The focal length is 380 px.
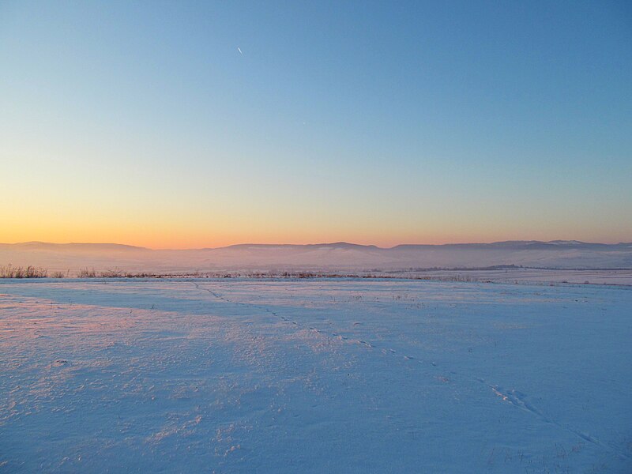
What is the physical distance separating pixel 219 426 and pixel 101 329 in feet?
22.9

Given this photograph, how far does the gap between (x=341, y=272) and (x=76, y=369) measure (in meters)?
50.8

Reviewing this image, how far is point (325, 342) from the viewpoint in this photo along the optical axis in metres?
9.31

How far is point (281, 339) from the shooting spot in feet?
31.4

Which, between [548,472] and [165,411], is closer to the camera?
[548,472]

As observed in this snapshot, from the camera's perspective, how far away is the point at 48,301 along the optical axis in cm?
1588

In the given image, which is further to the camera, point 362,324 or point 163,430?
point 362,324

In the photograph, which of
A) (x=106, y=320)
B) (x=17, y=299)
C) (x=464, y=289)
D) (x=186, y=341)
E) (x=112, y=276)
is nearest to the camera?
(x=186, y=341)

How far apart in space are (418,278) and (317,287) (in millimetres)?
14837

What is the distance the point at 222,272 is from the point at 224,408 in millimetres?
49577

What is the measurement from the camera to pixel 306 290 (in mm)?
24078

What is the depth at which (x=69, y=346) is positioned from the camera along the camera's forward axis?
8164 mm

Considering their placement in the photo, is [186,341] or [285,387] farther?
[186,341]

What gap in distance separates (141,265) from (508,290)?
2692 inches

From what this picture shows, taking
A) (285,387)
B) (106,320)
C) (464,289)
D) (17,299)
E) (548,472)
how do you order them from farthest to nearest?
(464,289) > (17,299) > (106,320) > (285,387) > (548,472)

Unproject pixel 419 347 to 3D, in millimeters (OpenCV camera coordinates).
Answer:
(2469, 2638, 9117)

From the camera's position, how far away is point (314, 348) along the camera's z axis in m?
8.67

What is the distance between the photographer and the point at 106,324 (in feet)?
35.8

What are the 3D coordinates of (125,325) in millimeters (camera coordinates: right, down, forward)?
(-5405, 2496, 10867)

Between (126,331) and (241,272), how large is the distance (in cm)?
4028

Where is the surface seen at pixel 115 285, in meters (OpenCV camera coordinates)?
(-12.97, 3.15, 24.84)

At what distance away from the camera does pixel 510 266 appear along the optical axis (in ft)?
259

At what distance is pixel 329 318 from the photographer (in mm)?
12938
